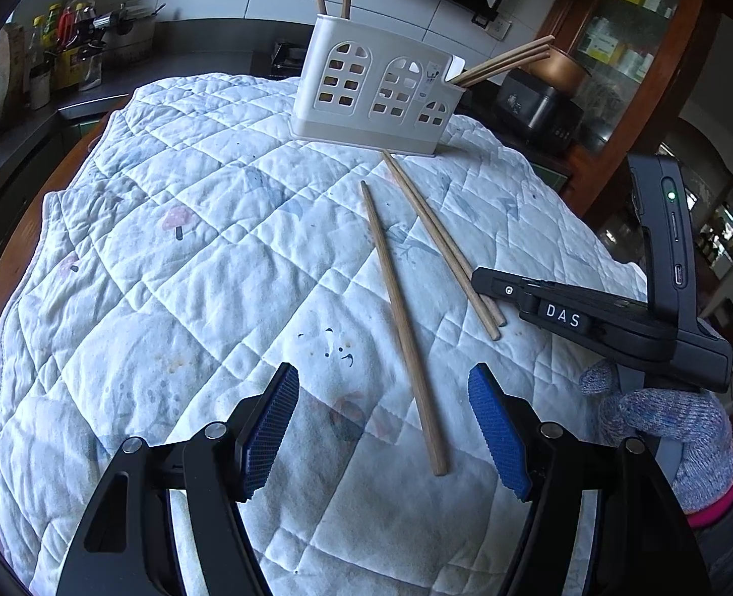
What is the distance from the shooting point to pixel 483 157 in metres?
0.460

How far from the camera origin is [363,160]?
0.310 metres

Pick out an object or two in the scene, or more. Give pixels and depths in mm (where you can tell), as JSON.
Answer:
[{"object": "white utensil holder", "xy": [380, 99], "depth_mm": 288}, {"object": "quilted white cloth", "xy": [179, 275], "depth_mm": 160}, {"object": "single chopstick", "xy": [403, 320], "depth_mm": 183}, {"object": "wooden cabinet", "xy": [622, 43]}]

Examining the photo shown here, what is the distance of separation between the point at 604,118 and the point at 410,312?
129.7cm

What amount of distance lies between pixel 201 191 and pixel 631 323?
0.282m

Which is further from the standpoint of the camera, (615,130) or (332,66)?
(615,130)

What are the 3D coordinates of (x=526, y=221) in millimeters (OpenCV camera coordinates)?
(203, -98, 351)

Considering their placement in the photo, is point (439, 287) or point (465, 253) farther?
point (465, 253)

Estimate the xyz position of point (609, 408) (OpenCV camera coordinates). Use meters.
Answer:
(0.140, 0.066, 0.131)

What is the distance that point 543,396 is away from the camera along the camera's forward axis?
0.587ft

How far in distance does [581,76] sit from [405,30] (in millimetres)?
660

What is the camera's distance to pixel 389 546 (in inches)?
4.07

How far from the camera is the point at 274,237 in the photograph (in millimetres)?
201

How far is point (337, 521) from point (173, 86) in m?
0.591

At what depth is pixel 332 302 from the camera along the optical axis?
0.180 m

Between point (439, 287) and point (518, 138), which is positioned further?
point (518, 138)

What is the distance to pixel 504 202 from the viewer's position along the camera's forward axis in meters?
0.358

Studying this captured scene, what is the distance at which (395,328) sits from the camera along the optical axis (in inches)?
7.14
